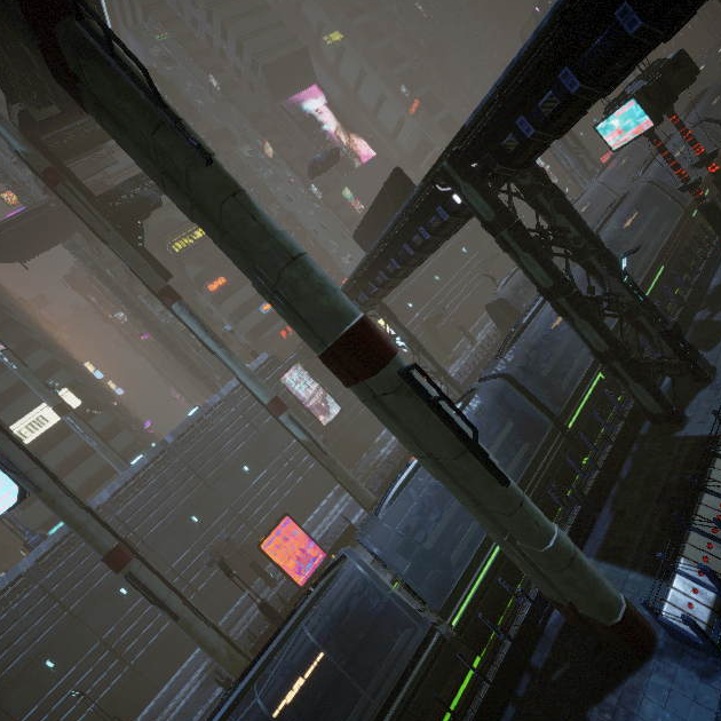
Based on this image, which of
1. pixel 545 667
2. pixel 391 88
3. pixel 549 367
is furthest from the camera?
pixel 391 88

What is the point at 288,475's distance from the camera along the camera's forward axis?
33613 mm

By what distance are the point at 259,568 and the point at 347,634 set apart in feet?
62.9

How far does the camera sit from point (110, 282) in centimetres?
4315

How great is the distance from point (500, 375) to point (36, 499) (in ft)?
152

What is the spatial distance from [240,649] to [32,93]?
30.4 meters

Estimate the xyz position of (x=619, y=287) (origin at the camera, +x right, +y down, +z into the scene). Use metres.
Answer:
(9.55, -2.69, 13.51)

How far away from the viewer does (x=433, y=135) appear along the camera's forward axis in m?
75.0

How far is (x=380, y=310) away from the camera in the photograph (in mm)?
25101

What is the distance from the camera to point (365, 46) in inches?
2828

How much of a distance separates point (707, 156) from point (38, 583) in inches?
1854

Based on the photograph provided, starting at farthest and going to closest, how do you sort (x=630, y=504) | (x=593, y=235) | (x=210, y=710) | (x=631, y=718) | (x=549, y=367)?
(x=210, y=710) > (x=549, y=367) > (x=593, y=235) > (x=630, y=504) > (x=631, y=718)

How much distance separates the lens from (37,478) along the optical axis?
17439 millimetres

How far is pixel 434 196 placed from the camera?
42.1ft

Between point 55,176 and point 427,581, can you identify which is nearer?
point 427,581

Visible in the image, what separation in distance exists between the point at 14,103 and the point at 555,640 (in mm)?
32024

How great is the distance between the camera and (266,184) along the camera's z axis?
174 feet

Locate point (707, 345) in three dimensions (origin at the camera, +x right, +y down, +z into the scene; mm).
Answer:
(13823, -627, 14623)

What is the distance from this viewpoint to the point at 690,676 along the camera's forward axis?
775 centimetres

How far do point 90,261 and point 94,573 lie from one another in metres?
33.8

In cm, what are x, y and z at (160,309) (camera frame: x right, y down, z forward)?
(-2356, -604, 4308)

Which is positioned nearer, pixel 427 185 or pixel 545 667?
pixel 545 667
